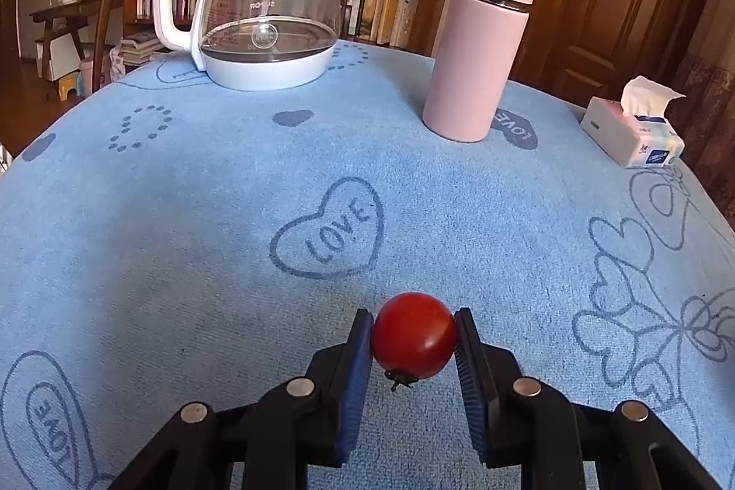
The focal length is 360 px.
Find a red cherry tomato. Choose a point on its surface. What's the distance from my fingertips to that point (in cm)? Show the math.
Where the fingertips would meet: pixel (412, 320), depth ≈ 13.1 cm
Red cherry tomato: pixel (415, 330), depth ≈ 10.7 cm
Forward = object depth - fingertip depth = 10.7 - 13.1 = -2.4 cm
Right of the fingertips ≈ 0.1 cm
Down from the fingertips ≈ -0.3 cm
Total distance = √(forward² + right² + down²) = √((-2.4)² + 0.1² + (-0.3)²) = 2.4 cm
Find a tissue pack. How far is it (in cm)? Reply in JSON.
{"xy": [636, 141], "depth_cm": 33.3}
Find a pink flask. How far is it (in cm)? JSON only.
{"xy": [490, 6], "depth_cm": 22.3}
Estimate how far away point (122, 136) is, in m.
0.199
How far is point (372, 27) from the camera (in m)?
1.036
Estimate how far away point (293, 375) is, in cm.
13.5
